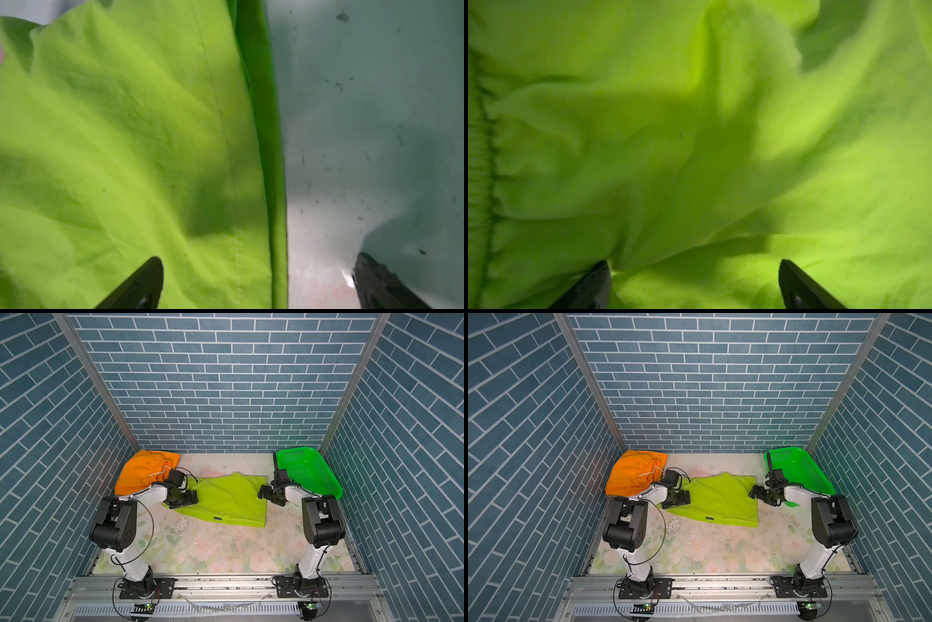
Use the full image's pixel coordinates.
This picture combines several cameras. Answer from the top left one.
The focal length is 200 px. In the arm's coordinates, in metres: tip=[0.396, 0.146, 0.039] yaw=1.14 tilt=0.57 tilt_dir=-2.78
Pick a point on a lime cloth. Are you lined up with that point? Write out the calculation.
Lime cloth: pixel (123, 136)
Spot straight below the gripper: (264, 246)
Offset right in the image ≈ -0.078 m
Offset up in the image ≈ 0.057 m
Image right, in the arm's axes = (cos(yaw), sin(yaw)) = (cos(1.14), sin(1.14)) = (0.418, 0.909)
Image up, in the arm's axes = (-sin(yaw), cos(yaw)) = (-0.909, 0.418)
Move = offset right · image right + offset up · image up = -0.078 · (0.418, 0.909) + 0.057 · (-0.909, 0.418) = (-0.084, -0.047) m
Target = tip + move = (0.396, 0.146) + (-0.084, -0.047) = (0.312, 0.099) m
Distance to move = √((-0.084)² + (-0.047)²) = 0.096 m
Lined up (within 0.02 m)? 0.096 ≥ 0.02, so no
